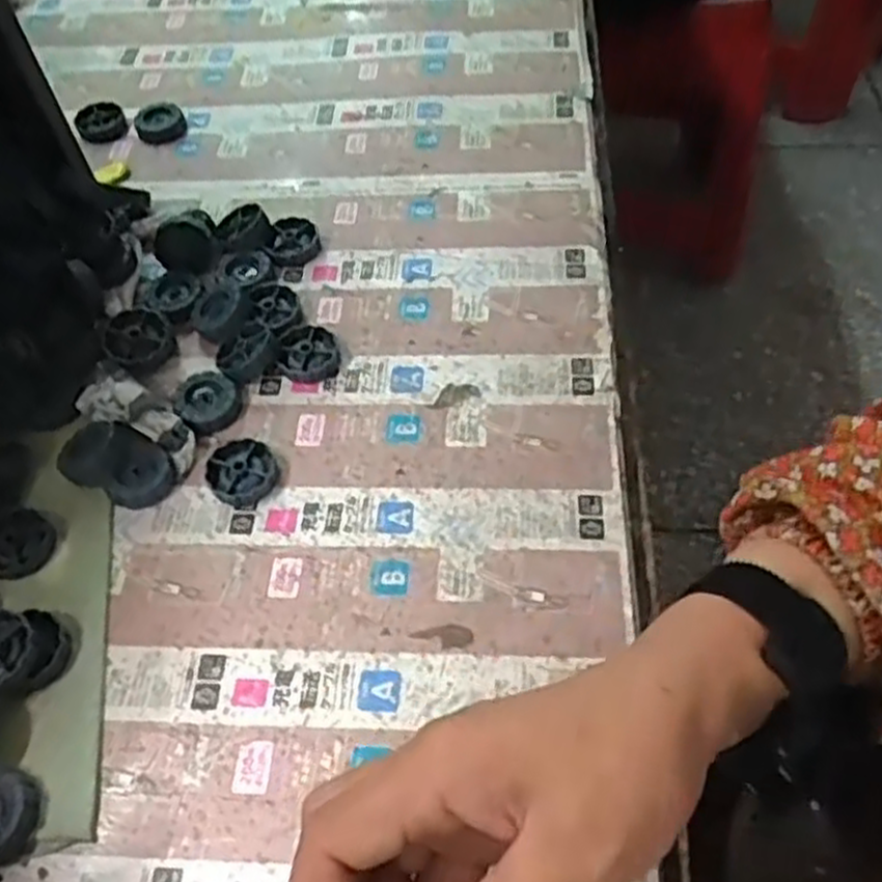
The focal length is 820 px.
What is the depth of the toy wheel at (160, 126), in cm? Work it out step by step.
Endpoints: (133, 122), (187, 123)
Actual span ≈ 4.3 cm
Span in the image = √((187 - 133)² + (123 - 122)²) = 54 px
Depth = focal length × actual span / span in the image = 820 × 4.3 / 54 = 65.3 cm
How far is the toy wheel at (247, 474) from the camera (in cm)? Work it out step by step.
Endpoints: (205, 474), (281, 474)
Actual span ≈ 4.3 cm
Span in the image = 281 - 205 = 76 px
Depth = focal length × actual span / span in the image = 820 × 4.3 / 76 = 46.4 cm
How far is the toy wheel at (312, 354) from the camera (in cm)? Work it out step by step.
Endpoints: (277, 355), (341, 355)
Actual span ≈ 4.0 cm
Span in the image = 341 - 277 = 64 px
Depth = focal length × actual span / span in the image = 820 × 4.0 / 64 = 51.2 cm
